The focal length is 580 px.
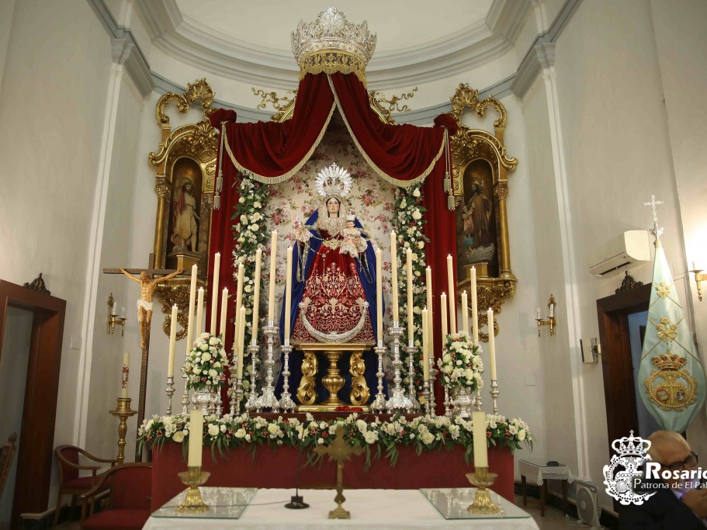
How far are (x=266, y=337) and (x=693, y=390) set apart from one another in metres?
4.73

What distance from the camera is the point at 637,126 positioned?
537 centimetres

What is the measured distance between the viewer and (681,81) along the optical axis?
4.64m

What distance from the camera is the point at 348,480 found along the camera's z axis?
3952 mm

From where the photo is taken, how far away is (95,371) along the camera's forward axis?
6.32m

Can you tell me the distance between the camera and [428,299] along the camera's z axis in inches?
212

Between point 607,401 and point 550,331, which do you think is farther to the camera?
point 550,331

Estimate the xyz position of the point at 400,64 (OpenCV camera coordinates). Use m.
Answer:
(0.70, -3.04, 8.75)

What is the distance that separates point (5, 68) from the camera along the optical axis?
16.2ft

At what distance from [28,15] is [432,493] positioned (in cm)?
543

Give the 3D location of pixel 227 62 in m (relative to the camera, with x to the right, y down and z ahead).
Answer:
(-1.89, -3.04, 8.59)

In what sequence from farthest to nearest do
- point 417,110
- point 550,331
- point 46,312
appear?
point 417,110 → point 550,331 → point 46,312

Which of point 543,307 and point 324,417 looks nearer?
point 324,417

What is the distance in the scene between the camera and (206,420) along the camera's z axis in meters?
4.09

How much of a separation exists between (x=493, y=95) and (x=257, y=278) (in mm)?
4911

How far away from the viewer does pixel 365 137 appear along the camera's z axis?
7.06m

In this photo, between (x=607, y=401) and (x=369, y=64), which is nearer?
(x=607, y=401)

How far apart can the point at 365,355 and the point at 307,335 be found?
2.71 feet

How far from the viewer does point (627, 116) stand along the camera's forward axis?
5548 mm

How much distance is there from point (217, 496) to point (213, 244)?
4.76 meters

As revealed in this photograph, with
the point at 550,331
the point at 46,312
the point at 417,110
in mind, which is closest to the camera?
the point at 46,312

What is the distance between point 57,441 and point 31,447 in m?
0.32

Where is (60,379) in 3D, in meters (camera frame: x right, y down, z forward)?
(-2.97, 1.17, 5.77)
